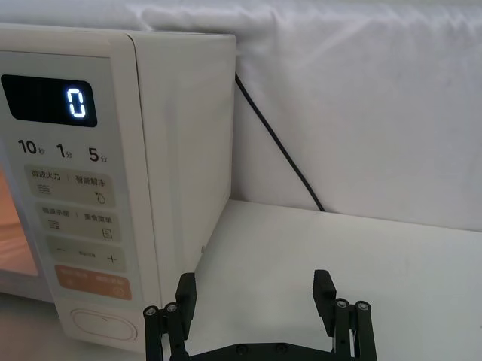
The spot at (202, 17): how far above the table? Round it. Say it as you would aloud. Twenty-seven centimetres
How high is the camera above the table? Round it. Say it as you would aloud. Twenty-five centimetres
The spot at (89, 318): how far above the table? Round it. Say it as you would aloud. Five centimetres
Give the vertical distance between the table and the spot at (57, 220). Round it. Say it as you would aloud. Fourteen centimetres
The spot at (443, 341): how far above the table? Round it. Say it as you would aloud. Zero centimetres
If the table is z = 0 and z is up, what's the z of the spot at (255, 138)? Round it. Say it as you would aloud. Eleven centimetres
